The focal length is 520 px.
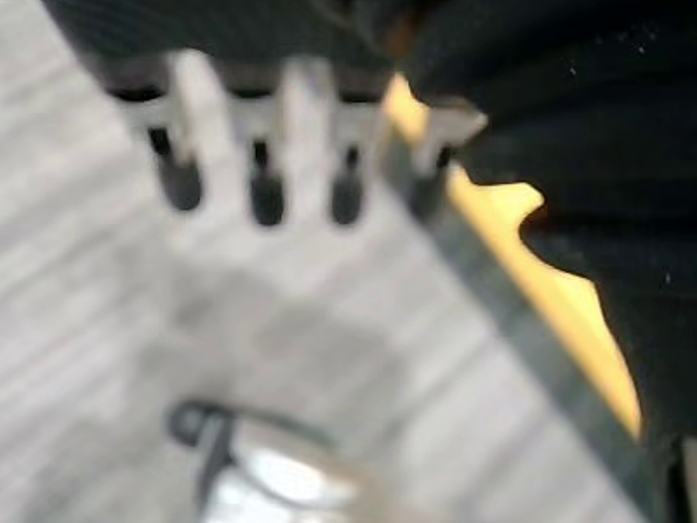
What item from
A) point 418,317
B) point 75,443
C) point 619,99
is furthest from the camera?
point 418,317

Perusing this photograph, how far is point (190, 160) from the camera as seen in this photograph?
147mm

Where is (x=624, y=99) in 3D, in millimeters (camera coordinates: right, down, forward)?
(37, -22, 81)

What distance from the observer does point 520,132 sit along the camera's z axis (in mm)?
92

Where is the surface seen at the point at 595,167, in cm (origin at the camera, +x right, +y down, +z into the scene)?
(3.7, -1.4, 8.7)

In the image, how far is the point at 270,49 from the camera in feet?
0.318

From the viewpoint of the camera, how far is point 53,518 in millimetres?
447

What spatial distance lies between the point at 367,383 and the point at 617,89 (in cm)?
52.2

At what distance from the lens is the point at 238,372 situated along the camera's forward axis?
1.761 feet

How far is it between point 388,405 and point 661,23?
1.760 feet

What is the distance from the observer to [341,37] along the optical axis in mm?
95

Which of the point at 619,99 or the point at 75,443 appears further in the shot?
the point at 75,443

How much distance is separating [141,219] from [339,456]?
0.331 metres

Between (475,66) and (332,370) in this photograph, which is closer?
(475,66)

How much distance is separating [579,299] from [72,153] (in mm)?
523

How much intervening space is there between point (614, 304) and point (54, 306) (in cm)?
52.9

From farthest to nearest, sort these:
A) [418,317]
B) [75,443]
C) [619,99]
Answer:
[418,317] > [75,443] > [619,99]

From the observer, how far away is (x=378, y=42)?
0.094 meters

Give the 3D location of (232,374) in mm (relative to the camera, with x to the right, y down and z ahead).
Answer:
(-121, 119, 534)

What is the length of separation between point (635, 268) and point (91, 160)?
57.9cm

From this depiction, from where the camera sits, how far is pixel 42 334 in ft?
1.615

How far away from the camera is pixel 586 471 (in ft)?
2.070
